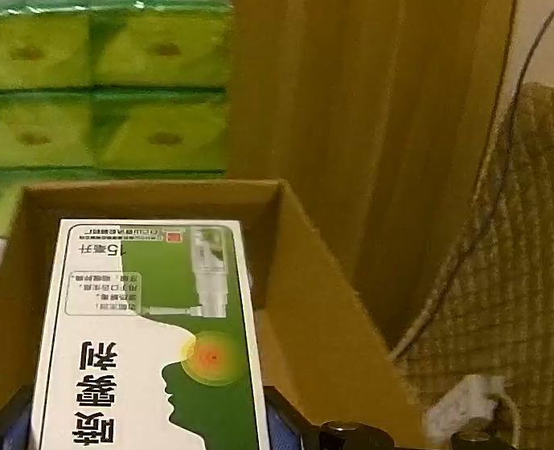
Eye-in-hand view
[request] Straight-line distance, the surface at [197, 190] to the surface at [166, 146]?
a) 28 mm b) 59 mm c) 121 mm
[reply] c)
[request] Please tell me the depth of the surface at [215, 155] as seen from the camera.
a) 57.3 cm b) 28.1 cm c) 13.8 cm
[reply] a)
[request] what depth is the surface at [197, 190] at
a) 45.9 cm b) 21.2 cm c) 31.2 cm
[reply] a)
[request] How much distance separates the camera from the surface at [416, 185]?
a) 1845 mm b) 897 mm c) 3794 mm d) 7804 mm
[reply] b)
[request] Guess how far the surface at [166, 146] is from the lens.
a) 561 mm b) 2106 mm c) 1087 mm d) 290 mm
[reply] a)
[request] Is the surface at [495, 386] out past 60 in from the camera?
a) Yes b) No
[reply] b)
